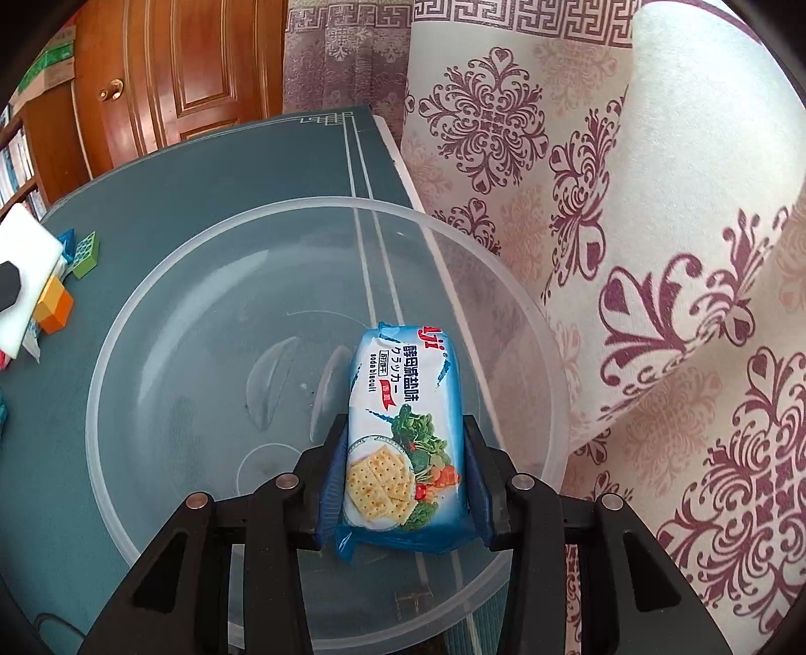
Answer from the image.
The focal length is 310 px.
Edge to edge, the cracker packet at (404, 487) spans 40 mm.
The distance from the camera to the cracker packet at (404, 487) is 94 mm.
